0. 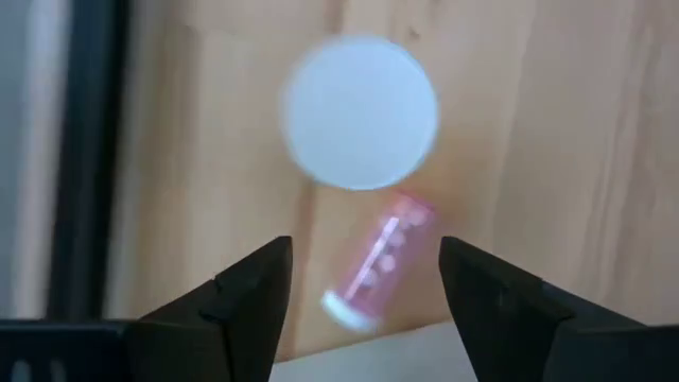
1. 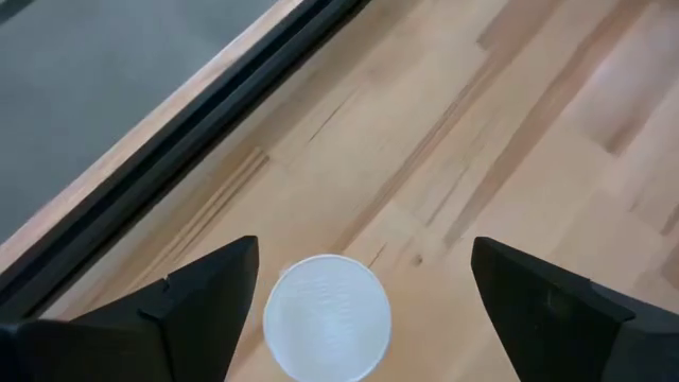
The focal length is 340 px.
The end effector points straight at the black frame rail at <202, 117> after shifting 0.089 m to the left and 0.030 m up.
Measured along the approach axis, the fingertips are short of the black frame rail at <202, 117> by 0.100 m.
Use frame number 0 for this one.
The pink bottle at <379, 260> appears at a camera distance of 0.171 m.
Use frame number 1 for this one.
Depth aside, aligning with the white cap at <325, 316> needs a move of 0.015 m to the left and 0.025 m down.
